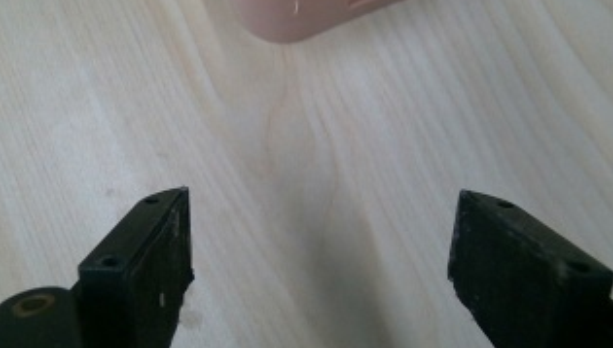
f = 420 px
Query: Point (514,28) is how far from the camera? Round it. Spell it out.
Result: Sixteen centimetres.
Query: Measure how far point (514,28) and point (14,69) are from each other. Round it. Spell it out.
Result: Nineteen centimetres.
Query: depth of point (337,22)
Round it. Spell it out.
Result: Sixteen centimetres.
